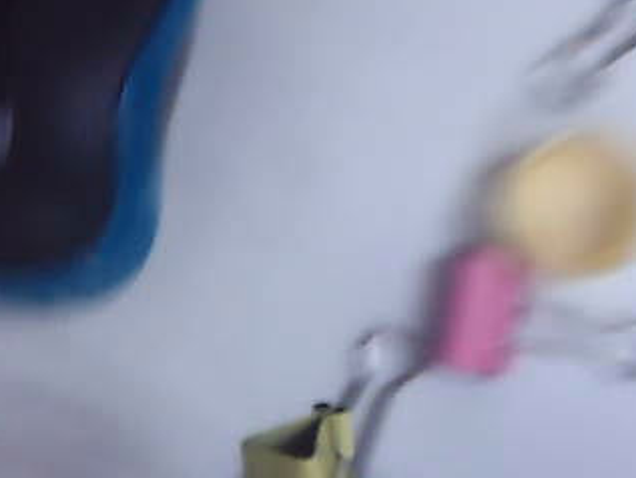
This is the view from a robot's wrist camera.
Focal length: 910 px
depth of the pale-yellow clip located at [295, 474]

11.5 cm

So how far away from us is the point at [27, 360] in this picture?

19.6 cm

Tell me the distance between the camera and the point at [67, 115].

16.5 cm

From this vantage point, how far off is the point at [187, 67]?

20.0 cm

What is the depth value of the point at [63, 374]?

19.6 cm

